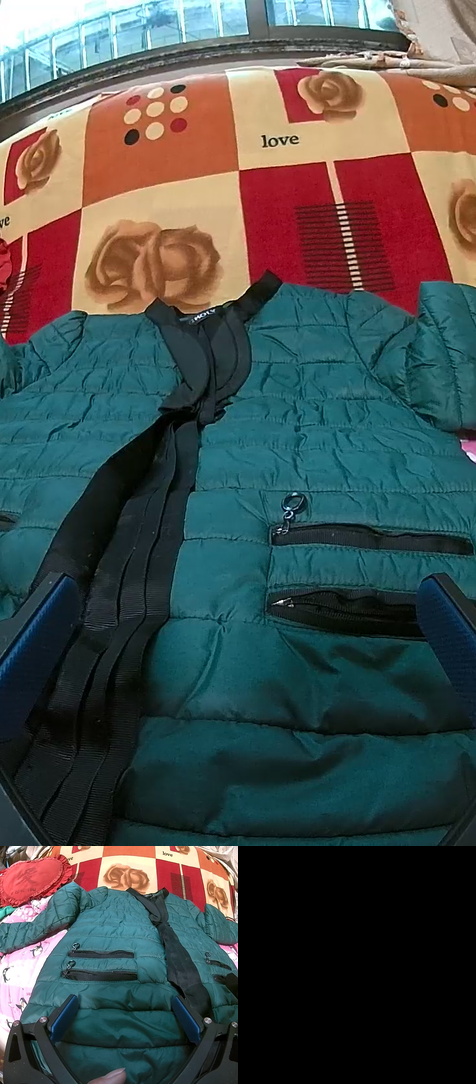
Of the dark green quilted jacket at <112, 934> and the surface at <110, 1061>, the one farther from the camera is the dark green quilted jacket at <112, 934>.
The camera is separated from the surface at <133, 907> by thirteen inches.
Comparing the surface at <154, 1048> and the surface at <141, 880>, the more distant object is the surface at <141, 880>.
The distance of the dark green quilted jacket at <112, 934> from the surface at <148, 1045> is about eight inches.
